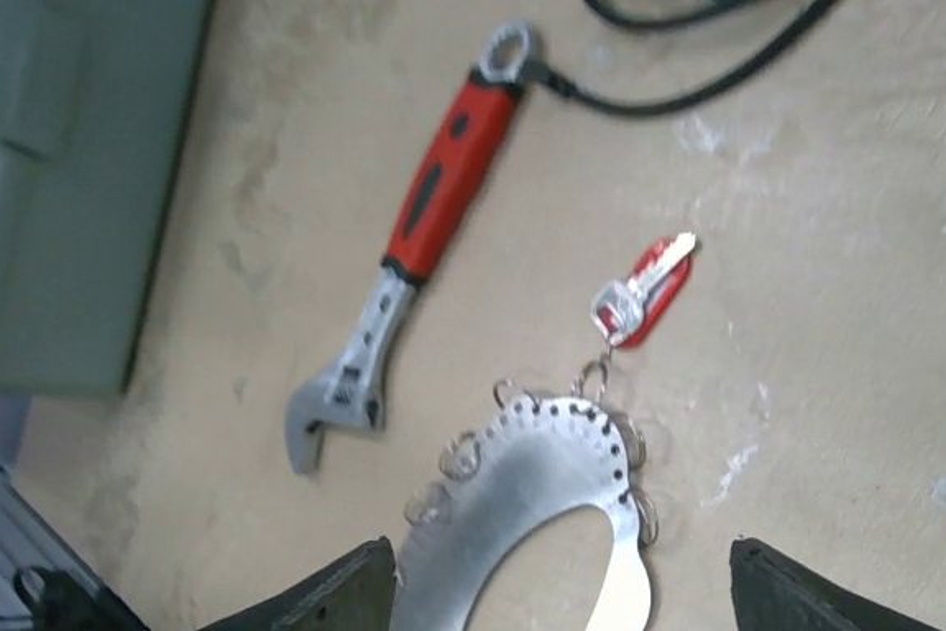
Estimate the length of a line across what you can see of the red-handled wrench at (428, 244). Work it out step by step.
Real size ≈ 24.9 cm
Edge pixels: (304, 472), (537, 47)
Size in the image = √((537 - 304)² + (472 - 47)²) = 485 px
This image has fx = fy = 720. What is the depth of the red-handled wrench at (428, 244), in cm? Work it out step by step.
Distance = focal length · real size / size in the image = 720 · 24.9 / 485 = 37.0 cm
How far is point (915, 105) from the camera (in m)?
0.240
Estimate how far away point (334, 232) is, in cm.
41.7
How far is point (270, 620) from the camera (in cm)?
9.2
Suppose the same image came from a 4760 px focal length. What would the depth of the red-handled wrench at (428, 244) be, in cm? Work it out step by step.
Distance = focal length · real size / size in the image = 4760 · 24.9 / 485 = 244.4 cm
